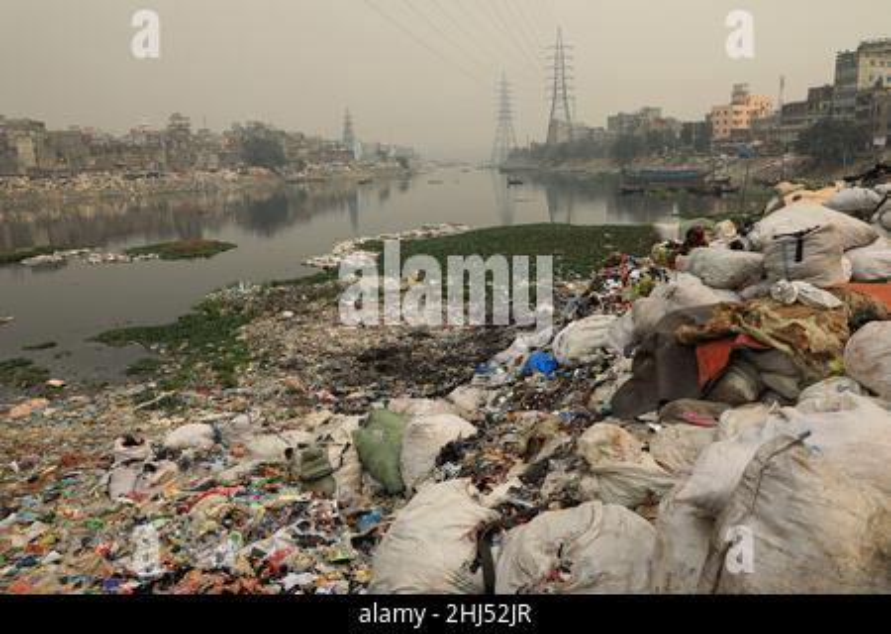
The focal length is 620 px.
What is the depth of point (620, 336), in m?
4.596
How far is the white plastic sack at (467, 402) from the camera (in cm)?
493.0
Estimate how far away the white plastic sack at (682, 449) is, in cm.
268.9
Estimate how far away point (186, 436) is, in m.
4.613
